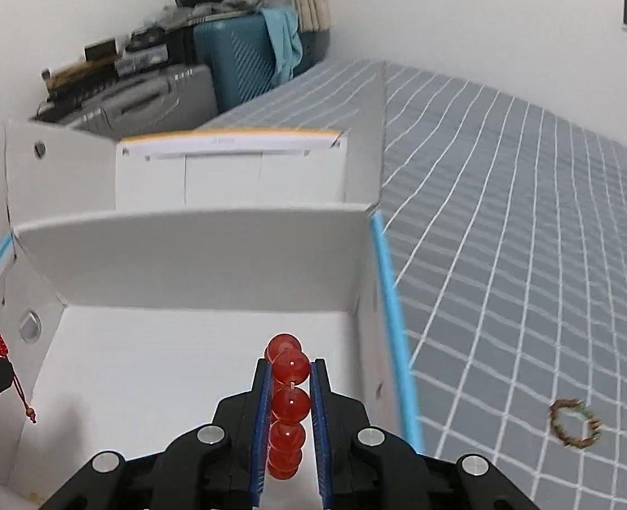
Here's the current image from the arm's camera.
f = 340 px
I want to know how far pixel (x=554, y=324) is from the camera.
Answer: 31.1 centimetres.
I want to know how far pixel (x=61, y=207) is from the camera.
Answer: 31.2 centimetres.
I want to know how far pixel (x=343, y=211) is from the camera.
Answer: 23.9 centimetres.
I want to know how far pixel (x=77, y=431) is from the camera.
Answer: 21.6 centimetres.
